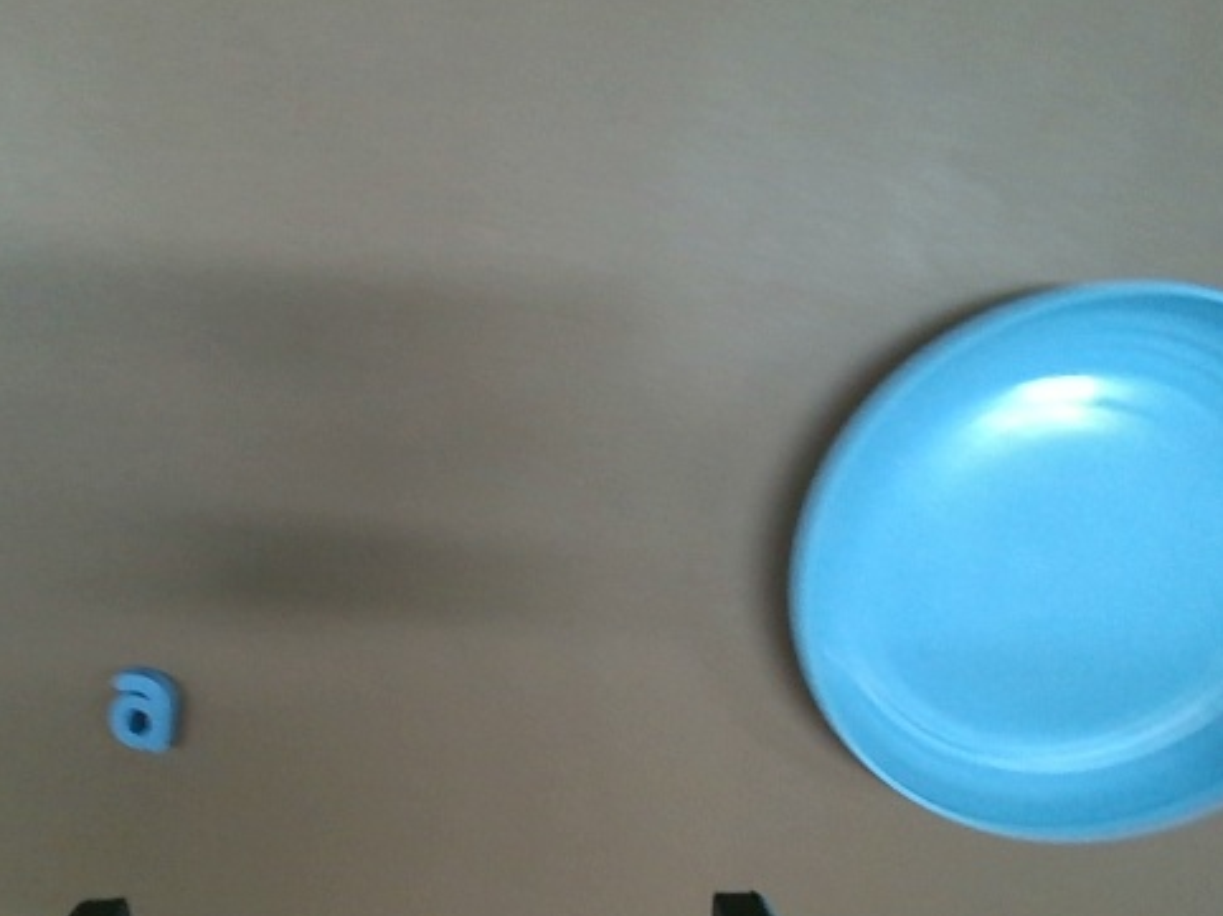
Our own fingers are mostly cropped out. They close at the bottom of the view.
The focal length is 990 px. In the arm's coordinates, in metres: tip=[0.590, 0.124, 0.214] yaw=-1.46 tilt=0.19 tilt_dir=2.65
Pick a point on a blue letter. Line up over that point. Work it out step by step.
Blue letter: at (143, 714)
Going straight down, the gripper lands at: (517, 557)
Offset right in the image: about -0.154 m
Offset up in the image: about -0.069 m
Image right, in the arm's axes = (cos(yaw), sin(yaw)) = (cos(-1.46), sin(-1.46)) = (0.111, -0.994)
Image up, in the arm's axes = (-sin(yaw), cos(yaw)) = (0.994, 0.111)
Move = offset right * image right + offset up * image up = -0.154 * (0.111, -0.994) + (-0.069) * (0.994, 0.111) = (-0.086, 0.145) m
Goal = tip + move = (0.590, 0.124) + (-0.086, 0.145) = (0.504, 0.269) m
Length of the move = sqrt((-0.086)^2 + 0.145^2) = 0.169 m
Lined up before the move (within 0.02 m)? 0.169 >= 0.02, so no
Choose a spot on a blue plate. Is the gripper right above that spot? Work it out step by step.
Blue plate: at (1046, 579)
Going straight down, the gripper lands at: (517, 557)
Offset right in the image: about 0.191 m
Offset up in the image: about -0.004 m
Image right, in the arm's axes = (cos(yaw), sin(yaw)) = (cos(-1.46), sin(-1.46)) = (0.111, -0.994)
Image up, in the arm's axes = (-sin(yaw), cos(yaw)) = (0.994, 0.111)
Move = offset right * image right + offset up * image up = 0.191 * (0.111, -0.994) + (-0.004) * (0.994, 0.111) = (0.017, -0.190) m
Goal = tip + move = (0.590, 0.124) + (0.017, -0.190) = (0.607, -0.066) m
Length of the move = sqrt(0.017^2 + (-0.190)^2) = 0.191 m
Lined up (within 0.02 m)? 0.191 >= 0.02, so no
